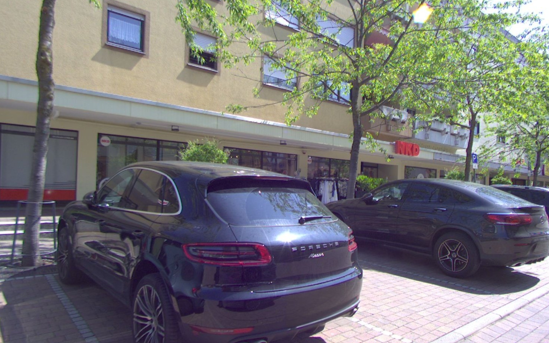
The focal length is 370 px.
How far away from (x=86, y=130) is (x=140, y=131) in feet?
5.35

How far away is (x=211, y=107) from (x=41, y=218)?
9028mm

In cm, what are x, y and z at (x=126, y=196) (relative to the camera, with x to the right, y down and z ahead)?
(-152, 25, 386)

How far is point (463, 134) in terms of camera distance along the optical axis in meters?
25.1

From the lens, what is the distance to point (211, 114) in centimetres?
1192

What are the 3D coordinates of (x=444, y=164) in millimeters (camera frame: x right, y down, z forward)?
(11562, -419, 25071)

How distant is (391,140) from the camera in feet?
70.0

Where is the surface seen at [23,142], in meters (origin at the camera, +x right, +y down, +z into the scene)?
(-7.12, -0.77, 10.77)

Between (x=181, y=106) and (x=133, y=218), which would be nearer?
(x=133, y=218)

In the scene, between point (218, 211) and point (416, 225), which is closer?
point (218, 211)

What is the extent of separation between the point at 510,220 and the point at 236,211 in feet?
15.3

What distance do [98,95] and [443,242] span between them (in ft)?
29.2

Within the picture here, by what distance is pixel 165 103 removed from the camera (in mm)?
10958

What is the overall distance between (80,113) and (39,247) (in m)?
5.45

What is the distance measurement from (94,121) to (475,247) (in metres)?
10.9

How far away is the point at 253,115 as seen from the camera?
15.4 metres

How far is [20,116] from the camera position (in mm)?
10627

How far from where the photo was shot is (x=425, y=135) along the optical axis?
2220 centimetres

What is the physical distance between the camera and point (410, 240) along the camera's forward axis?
687 centimetres

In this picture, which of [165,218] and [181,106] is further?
[181,106]

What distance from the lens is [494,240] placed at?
5.66 metres

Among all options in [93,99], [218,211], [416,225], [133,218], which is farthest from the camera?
[93,99]

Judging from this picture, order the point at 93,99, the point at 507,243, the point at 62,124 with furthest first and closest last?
the point at 62,124
the point at 93,99
the point at 507,243
